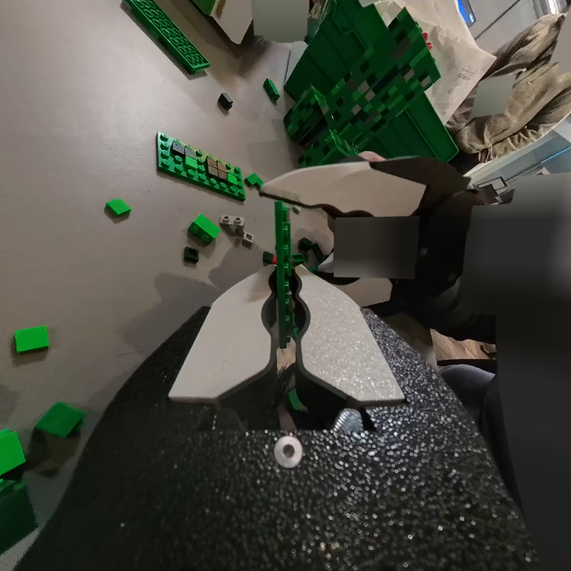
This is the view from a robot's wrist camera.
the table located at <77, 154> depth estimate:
12 centimeters
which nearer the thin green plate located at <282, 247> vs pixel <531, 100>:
the thin green plate located at <282, 247>
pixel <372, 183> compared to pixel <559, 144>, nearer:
pixel <372, 183>
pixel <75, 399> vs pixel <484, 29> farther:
pixel <484, 29>
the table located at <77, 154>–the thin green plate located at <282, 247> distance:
12 centimeters
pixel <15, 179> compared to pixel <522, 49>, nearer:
pixel <15, 179>
